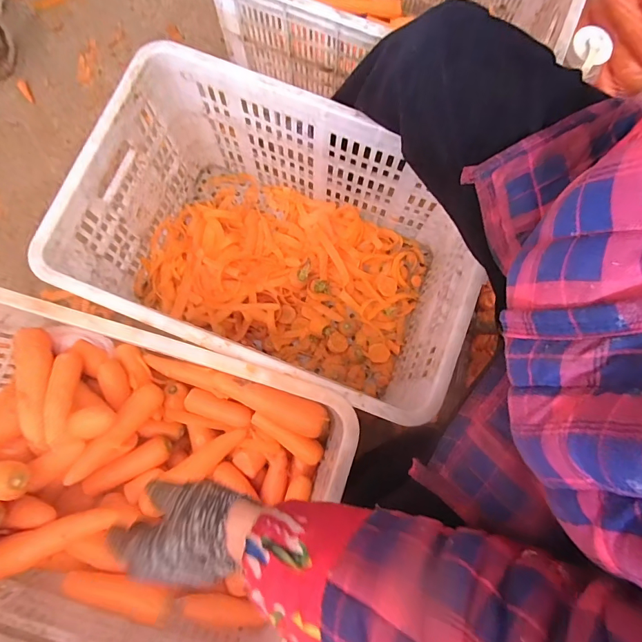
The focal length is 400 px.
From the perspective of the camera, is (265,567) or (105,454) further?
(105,454)

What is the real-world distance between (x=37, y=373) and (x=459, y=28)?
2.136ft

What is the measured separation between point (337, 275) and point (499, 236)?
0.400 meters

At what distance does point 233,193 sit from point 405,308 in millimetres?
399

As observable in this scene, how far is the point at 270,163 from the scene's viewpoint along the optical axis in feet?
2.330

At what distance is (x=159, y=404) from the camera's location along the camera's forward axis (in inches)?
23.08

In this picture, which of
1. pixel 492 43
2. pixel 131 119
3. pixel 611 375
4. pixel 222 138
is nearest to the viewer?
pixel 611 375

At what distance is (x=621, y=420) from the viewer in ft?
0.531

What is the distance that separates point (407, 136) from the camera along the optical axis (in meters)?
0.432

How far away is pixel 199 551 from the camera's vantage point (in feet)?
0.980

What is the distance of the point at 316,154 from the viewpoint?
2.059ft

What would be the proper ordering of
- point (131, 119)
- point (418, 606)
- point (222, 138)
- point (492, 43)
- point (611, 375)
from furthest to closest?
point (222, 138)
point (131, 119)
point (492, 43)
point (418, 606)
point (611, 375)

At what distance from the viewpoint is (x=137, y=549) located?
310 millimetres

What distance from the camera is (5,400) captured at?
55.4 centimetres

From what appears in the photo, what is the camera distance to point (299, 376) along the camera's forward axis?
1.494 ft

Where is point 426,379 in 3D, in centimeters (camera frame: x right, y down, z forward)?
(13.0, 7.2, 49.5)

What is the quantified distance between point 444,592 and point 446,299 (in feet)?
1.270

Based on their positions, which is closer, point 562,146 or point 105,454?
point 562,146

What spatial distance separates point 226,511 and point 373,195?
1.775 feet

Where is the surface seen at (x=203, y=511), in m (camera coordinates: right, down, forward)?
(-0.090, 0.146, 0.306)

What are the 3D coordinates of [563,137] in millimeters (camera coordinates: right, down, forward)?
(206, -156, 340)

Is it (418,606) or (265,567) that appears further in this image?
(265,567)

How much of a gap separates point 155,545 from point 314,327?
460 millimetres
